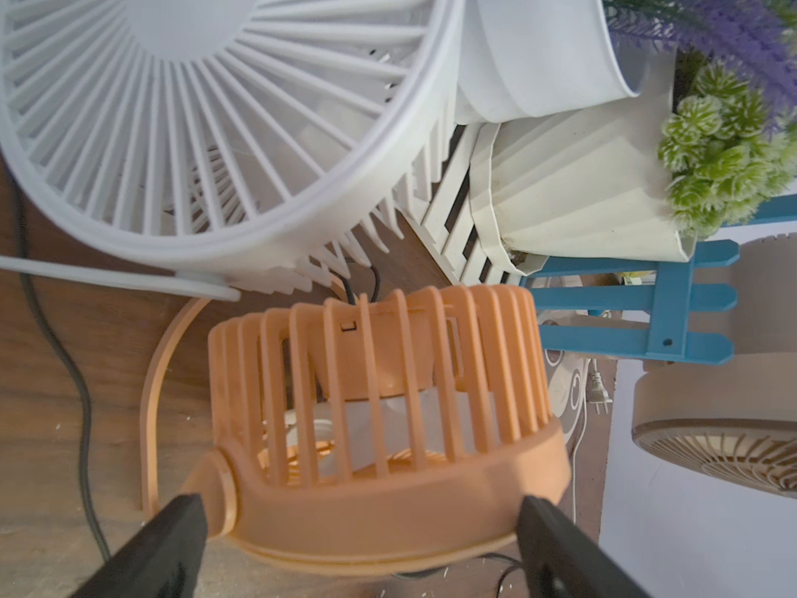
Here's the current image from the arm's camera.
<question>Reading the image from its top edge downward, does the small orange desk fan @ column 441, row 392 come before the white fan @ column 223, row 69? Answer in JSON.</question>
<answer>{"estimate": "no"}</answer>
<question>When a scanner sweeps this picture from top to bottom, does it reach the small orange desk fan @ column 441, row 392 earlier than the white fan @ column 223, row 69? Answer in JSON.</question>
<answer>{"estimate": "no"}</answer>
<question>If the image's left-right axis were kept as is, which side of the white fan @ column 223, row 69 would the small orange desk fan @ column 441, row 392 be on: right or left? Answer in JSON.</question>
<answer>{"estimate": "right"}</answer>
